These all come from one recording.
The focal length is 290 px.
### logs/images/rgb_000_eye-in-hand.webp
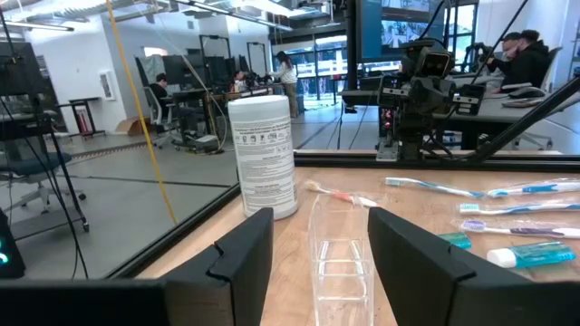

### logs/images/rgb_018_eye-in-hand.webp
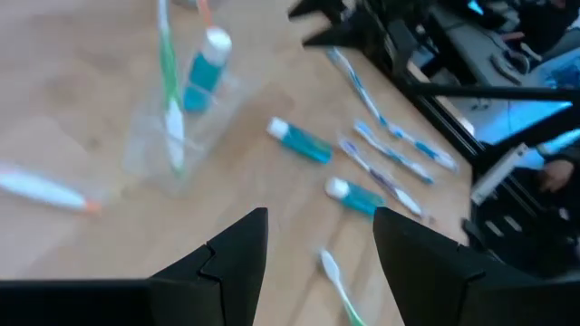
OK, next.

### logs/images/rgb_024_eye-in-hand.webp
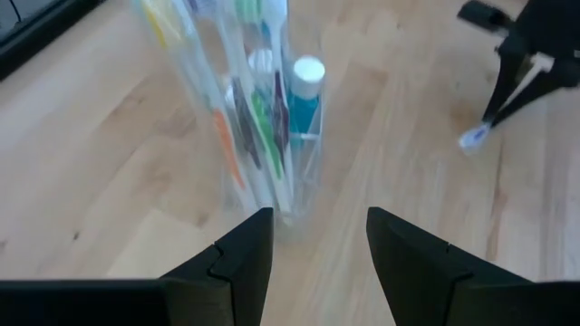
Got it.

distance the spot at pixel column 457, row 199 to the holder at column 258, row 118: 22 centimeters
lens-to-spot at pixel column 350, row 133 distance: 30 centimeters
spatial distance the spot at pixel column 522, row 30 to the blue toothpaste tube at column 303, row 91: 20 centimeters
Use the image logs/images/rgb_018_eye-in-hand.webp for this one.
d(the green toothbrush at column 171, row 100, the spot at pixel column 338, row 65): 38 centimeters
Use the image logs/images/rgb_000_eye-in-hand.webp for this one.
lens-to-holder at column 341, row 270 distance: 38 centimeters
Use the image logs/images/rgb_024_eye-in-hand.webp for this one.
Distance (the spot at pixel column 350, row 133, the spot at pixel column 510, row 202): 17 centimeters
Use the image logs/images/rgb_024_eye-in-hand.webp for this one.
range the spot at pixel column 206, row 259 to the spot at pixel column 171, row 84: 28 centimeters
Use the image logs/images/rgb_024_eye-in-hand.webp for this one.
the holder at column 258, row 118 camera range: 17 centimeters
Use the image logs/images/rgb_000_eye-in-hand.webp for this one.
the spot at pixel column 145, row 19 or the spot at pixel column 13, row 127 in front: The spot at pixel column 13, row 127
